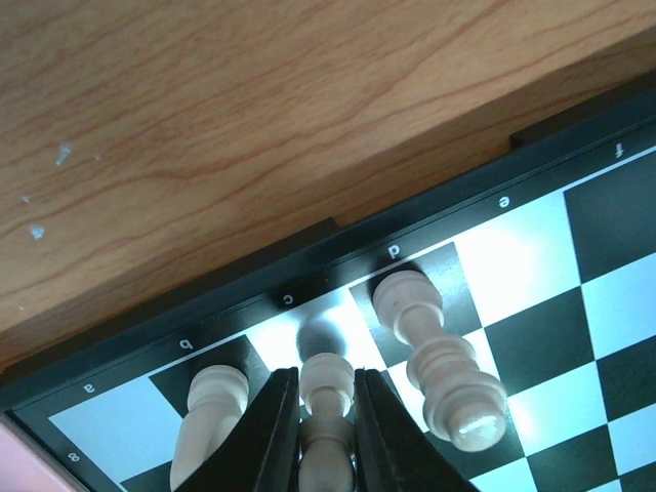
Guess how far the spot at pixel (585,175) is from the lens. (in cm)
approximately 10.6 cm

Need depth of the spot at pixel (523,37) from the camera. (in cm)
approximately 10.7 cm

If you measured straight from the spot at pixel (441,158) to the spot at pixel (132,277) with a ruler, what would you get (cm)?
approximately 9.8 cm

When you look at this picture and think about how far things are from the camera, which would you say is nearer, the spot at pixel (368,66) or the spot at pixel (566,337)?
the spot at pixel (368,66)

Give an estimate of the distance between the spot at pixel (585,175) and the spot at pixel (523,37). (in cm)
approximately 4.1 cm

